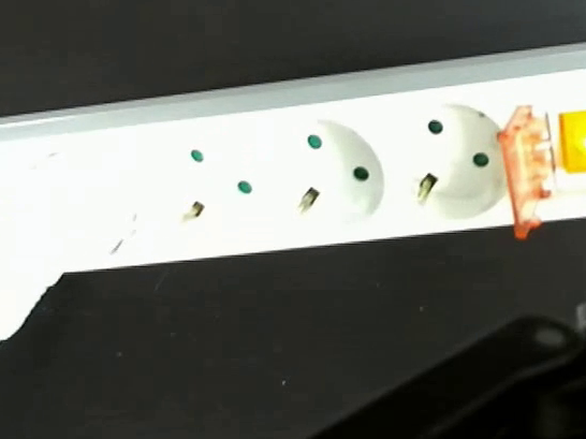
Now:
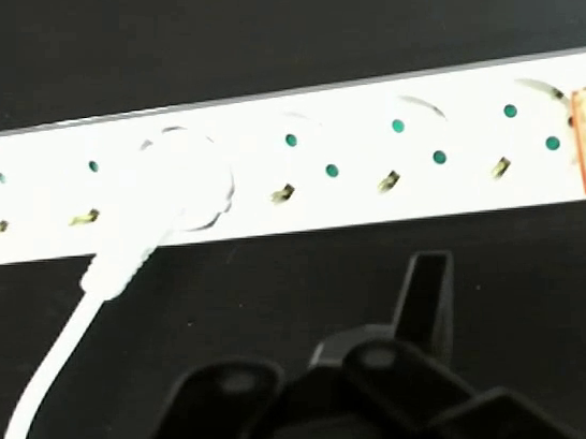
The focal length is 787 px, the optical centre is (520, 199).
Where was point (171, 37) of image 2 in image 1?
[55, 37]
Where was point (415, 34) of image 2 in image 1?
[331, 38]
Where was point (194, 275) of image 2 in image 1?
[103, 286]
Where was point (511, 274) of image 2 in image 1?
[441, 282]
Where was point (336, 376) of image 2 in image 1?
on the gripper
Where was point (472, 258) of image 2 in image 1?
[400, 267]
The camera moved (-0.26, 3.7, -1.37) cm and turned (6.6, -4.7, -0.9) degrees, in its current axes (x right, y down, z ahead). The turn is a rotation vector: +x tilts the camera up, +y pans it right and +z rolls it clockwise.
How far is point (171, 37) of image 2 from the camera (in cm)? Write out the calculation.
Same point in image 1: (55, 37)
Lens distortion: small
Without the rotation = (55, 37) rotated by (-6.6, 4.7, 0.9) degrees = (147, 128)
Shift in y = 128 - 37 = 91 px
Pixels from centre = 128 - 199 = -71 px
Depth = (focal length × move down - pixels from centre × move ahead) / shift = (787 × 3.7 - (-71) × (-1.37)) / 91 = (2911.9 - 97.27) / 91 = 2814.63 / 91 = 30.9 cm
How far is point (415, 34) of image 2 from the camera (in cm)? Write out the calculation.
Same point in image 1: (331, 38)
Lens distortion: small
Without the rotation = (331, 38) rotated by (-6.6, 4.7, 0.9) degrees = (402, 130)
Shift in y = 130 - 34 = 96 px
Pixels from centre = 130 - 199 = -69 px
Depth = (focal length × move down - pixels from centre × move ahead) / shift = (787 × 3.7 - (-69) × (-1.37)) / 96 = (2911.9 - 94.53) / 96 = 2817.37 / 96 = 29.3 cm
